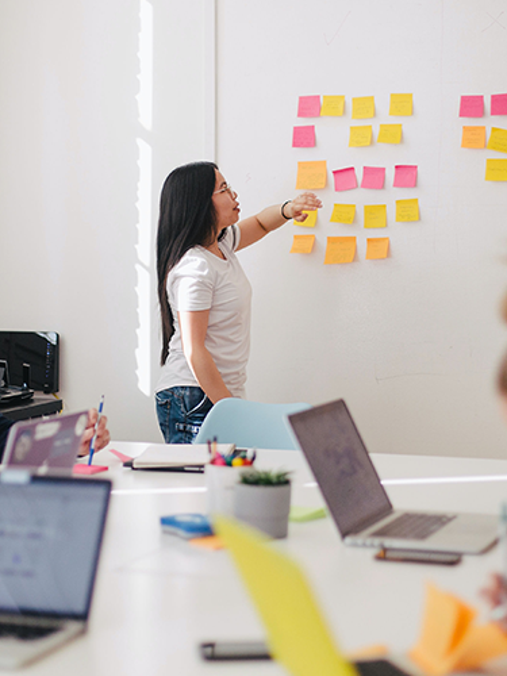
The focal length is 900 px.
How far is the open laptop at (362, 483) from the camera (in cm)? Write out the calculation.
Endpoints: (294, 413), (477, 553)
Real span ≈ 42.9 cm
Apparent span = √((477 - 294)² + (553 - 413)²) = 230 px
Distance from the camera = focal length × real span / apparent span = 900 × 42.9 / 230 = 167.9 cm
